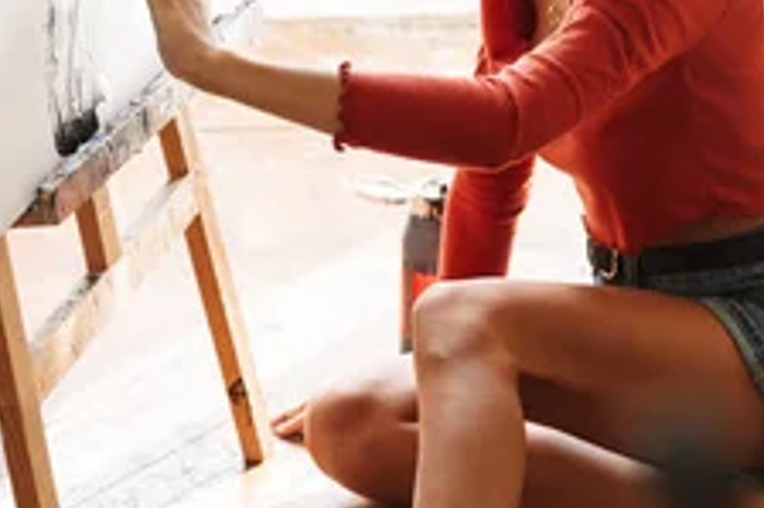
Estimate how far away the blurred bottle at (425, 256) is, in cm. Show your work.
Endpoints: (428, 180), (409, 353)
Real size ≈ 18.3 cm
Size in pixels = sqrt((428 - 409)^2 + (353 - 180)^2) = 174 px
Focal length ≈ 2430 px
Distance from the camera = focal length * real size / size in pixels = 2430 * 18.3 / 174 = 255.6 cm
